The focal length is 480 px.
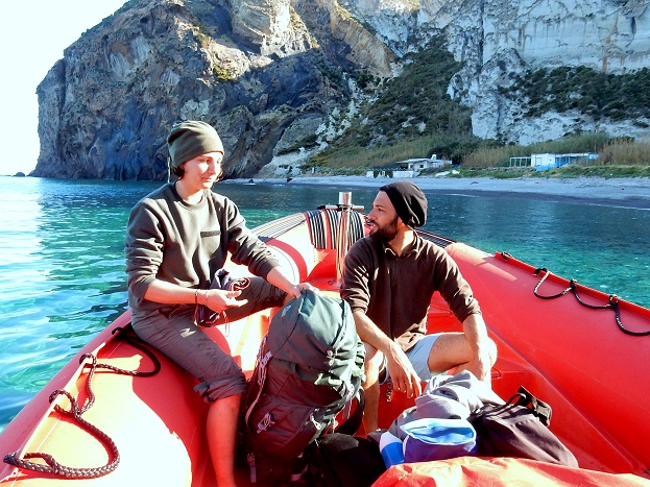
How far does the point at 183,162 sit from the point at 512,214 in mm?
16594

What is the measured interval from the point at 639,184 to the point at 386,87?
4527 cm

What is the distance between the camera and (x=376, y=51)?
66.4m

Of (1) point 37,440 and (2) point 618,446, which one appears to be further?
(2) point 618,446

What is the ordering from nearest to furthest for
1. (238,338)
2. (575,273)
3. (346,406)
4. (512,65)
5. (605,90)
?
(346,406) < (238,338) < (575,273) < (605,90) < (512,65)

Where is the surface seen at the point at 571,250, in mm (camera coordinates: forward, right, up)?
(9883, 5164, -154)

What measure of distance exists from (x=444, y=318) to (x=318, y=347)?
2289 mm

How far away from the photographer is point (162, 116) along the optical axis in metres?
56.5

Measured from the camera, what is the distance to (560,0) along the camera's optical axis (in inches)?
1535

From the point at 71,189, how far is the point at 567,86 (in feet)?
126

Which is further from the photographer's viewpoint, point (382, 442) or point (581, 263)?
point (581, 263)

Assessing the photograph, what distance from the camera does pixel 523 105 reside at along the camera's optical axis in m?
39.4

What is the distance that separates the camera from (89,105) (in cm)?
6061

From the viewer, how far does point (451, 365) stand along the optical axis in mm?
2334

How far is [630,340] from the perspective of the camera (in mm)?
2300

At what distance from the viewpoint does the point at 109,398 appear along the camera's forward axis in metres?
1.70

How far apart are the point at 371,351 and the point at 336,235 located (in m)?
2.85

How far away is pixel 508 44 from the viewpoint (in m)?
42.2

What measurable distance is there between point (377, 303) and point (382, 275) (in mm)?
148

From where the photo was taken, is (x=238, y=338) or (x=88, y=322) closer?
(x=238, y=338)

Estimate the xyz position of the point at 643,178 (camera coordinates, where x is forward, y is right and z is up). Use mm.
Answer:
(20942, 14191, 2882)

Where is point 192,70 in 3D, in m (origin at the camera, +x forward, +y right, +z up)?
(55.06, -15.17, 19.85)

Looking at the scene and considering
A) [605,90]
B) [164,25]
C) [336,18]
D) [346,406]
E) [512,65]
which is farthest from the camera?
[336,18]
